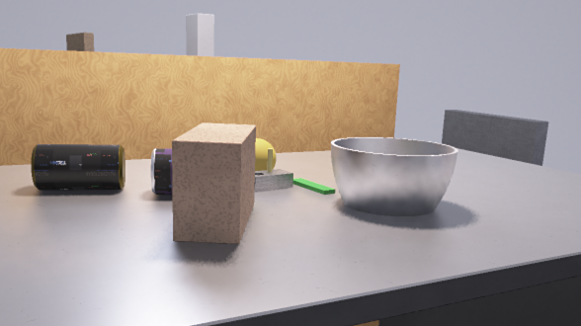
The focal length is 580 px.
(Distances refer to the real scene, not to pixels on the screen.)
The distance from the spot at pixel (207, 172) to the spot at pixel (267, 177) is 28.3 centimetres.
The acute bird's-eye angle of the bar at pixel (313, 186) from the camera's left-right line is 56°.
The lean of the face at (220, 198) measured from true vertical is 0°.
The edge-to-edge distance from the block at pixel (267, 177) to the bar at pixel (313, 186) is 1.3 centimetres.
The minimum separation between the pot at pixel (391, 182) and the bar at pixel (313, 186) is 2.3 centimetres.
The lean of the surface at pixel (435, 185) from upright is 14°.
